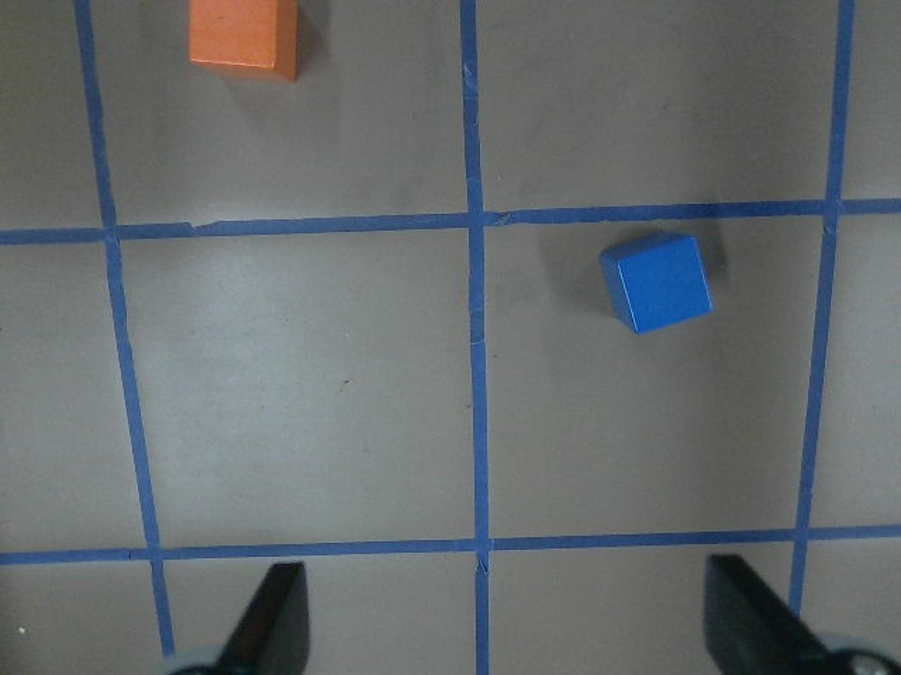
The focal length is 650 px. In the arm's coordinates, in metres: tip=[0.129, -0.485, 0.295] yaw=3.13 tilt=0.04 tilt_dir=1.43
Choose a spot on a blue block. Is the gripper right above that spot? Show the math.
Blue block: pixel (655, 277)
Where the gripper would land: (473, 357)
Gap right in the image ≈ 0.108 m
Gap up in the image ≈ 0.056 m
Image right, in the arm's axes = (cos(yaw), sin(yaw)) = (cos(3.13), sin(3.13)) = (-1.000, 0.012)
Image up, in the arm's axes = (-sin(yaw), cos(yaw)) = (-0.012, -1.000)
Move = gap right × image right + gap up × image up = 0.108 × (-1.000, 0.012) + 0.056 × (-0.012, -1.000) = (-0.109, -0.055) m
Goal = tip + move = (0.129, -0.485) + (-0.109, -0.055) = (0.020, -0.540) m
Length of the move = √((-0.109)² + (-0.055)²) = 0.122 m
Lined up (within 0.02 m)? 0.122 ≥ 0.02, so no
